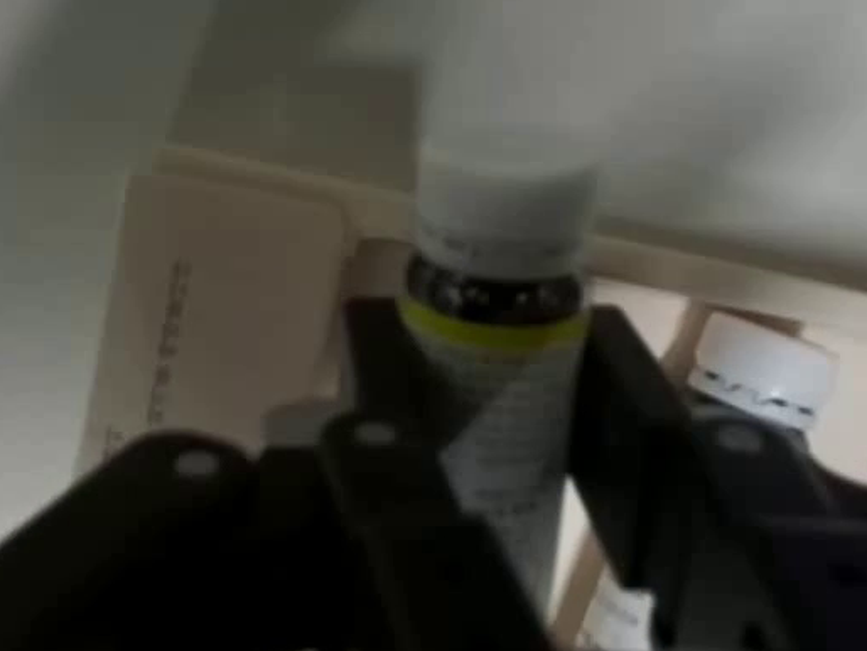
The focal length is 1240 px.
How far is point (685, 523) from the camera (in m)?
0.123
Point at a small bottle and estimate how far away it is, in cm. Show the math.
Location: (496, 299)
Edge pixels: (424, 355), (578, 374)
Apparent span = √((578 - 424)² + (374 - 355)²) = 155 px
Real span ≈ 2.0 cm
Distance = focal length · real span / apparent span = 1240 · 2.0 / 155 = 16.0 cm
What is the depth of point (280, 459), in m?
0.132
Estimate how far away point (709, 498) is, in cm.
11.7
